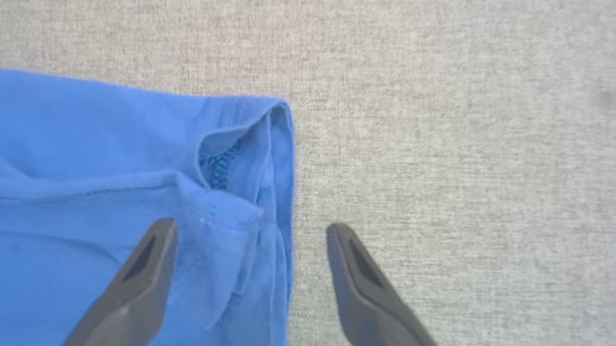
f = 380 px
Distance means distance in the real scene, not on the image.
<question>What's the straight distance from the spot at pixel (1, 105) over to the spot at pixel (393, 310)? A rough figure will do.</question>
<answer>approximately 6 inches</answer>
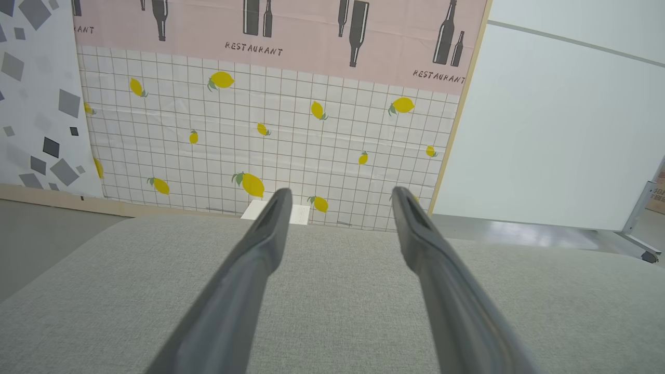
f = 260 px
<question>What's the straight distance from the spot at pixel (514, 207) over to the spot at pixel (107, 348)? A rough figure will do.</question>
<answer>approximately 57 inches</answer>
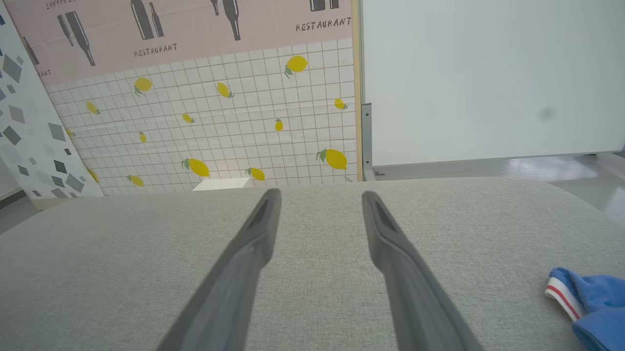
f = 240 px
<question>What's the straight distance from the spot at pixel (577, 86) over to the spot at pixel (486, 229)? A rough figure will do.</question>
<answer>approximately 43 inches</answer>
